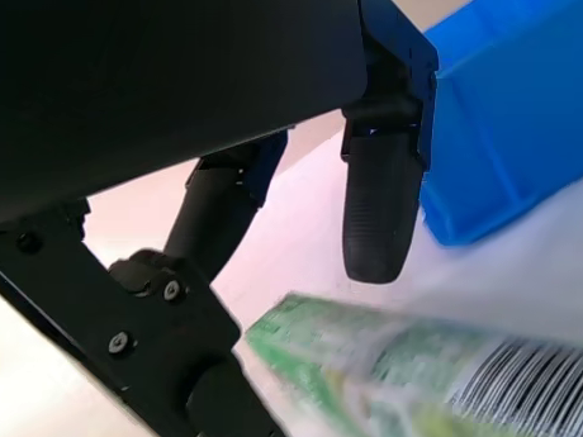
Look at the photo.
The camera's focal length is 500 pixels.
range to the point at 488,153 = 21 centimeters
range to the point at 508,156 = 21 centimeters
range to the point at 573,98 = 21 centimeters
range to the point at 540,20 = 19 centimeters
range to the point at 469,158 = 21 centimeters
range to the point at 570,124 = 21 centimeters
